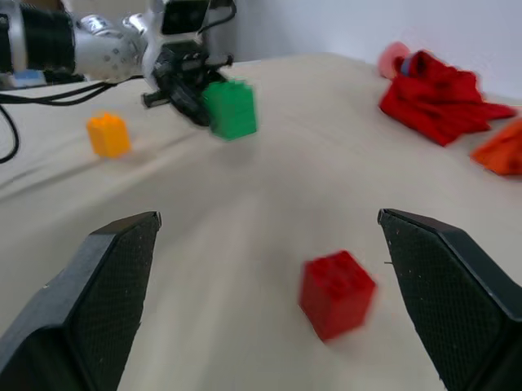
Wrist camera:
Turning the picture a quarter turn counterclockwise, is the green cube at x=229, y=99 then below or above the red cube at x=338, y=288?
=> below
If a laser pointer's dot moved from the green cube at x=229, y=99 to the red cube at x=338, y=288 on a screen displaying this picture, would it travel right or left?
=> right
If this picture were rotated 90 degrees clockwise, which of the green cube at x=229, y=99 or the red cube at x=338, y=288 would be further left?
=> the red cube
Rotate this image 180 degrees: would the red cube at x=338, y=288 then appear lower than the green cube at x=229, y=99?
=> no
To make the green cube at x=229, y=99 as far from the camera as the red cube at x=338, y=288, which way would the green cube at x=229, y=99 need to move, away from the camera or toward the camera?
=> toward the camera
If someone denied that the red cube at x=338, y=288 is nearer the camera than the green cube at x=229, y=99, would they be right or wrong?
=> wrong
